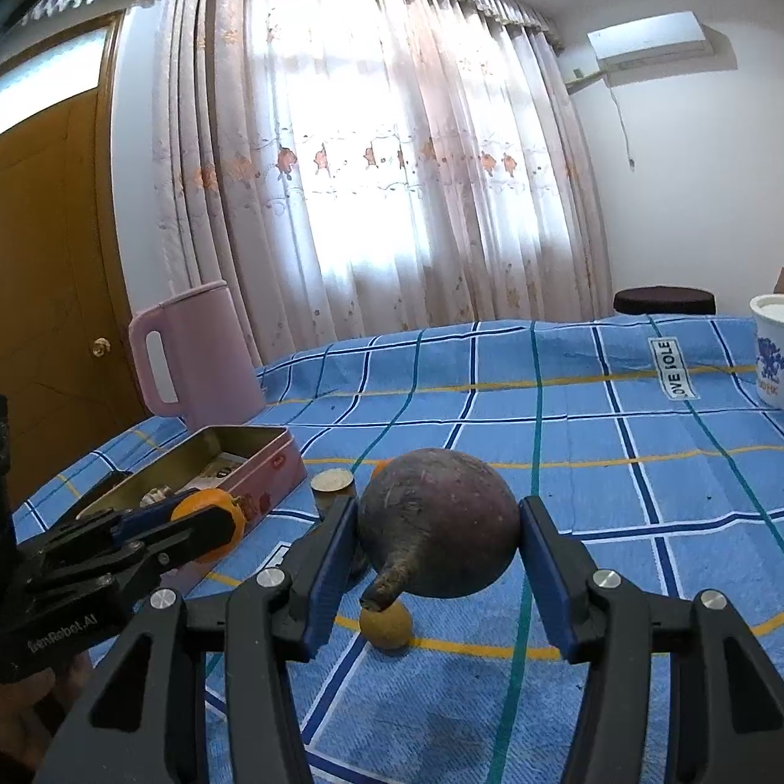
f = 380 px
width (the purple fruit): 4.7 centimetres
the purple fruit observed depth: 9.4 centimetres
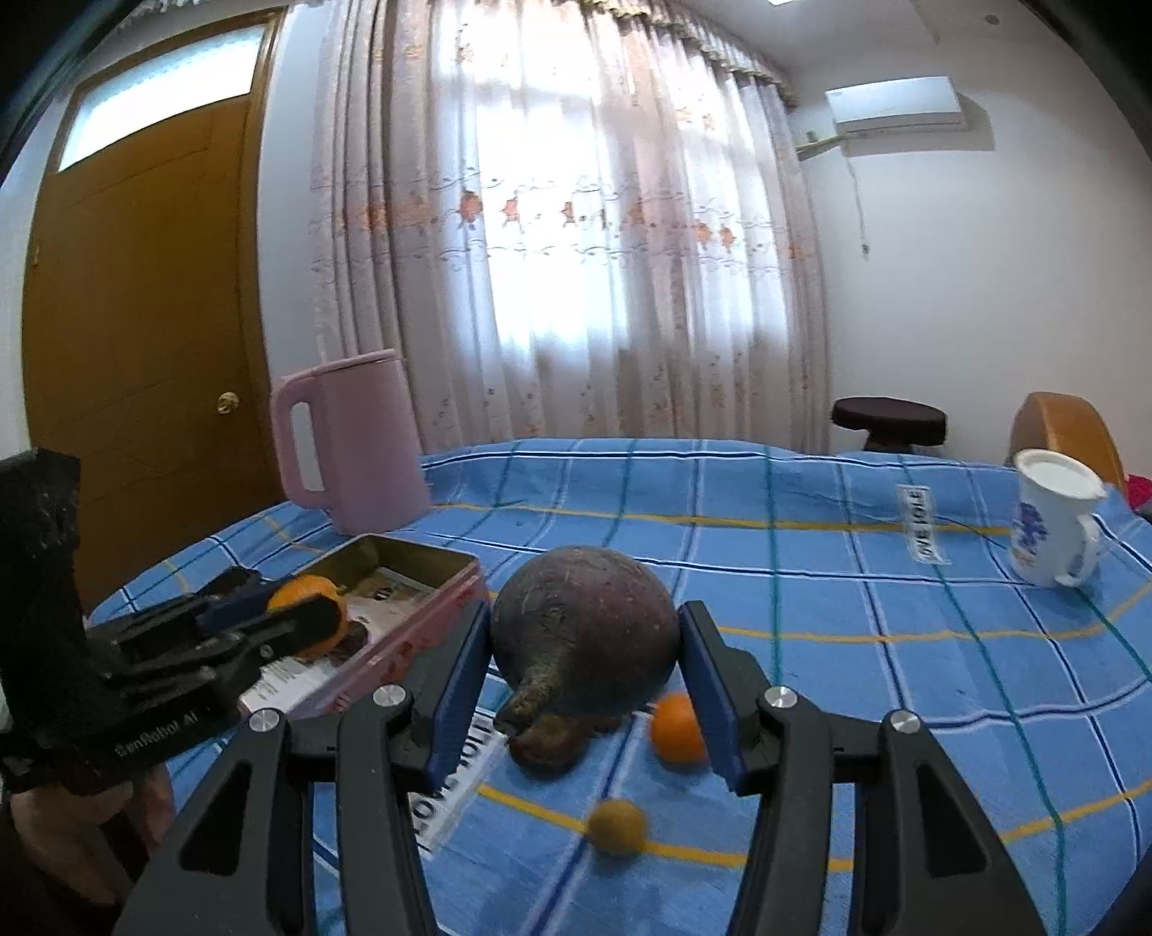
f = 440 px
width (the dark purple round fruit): 4.6 centimetres
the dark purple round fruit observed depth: 9.3 centimetres
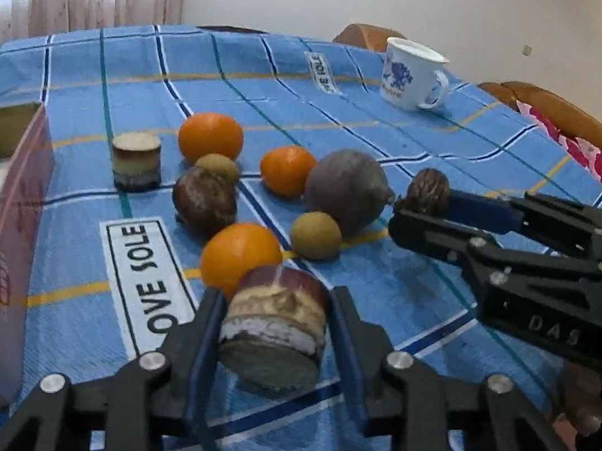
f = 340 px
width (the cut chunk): 3.1 centimetres
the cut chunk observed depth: 8.9 centimetres
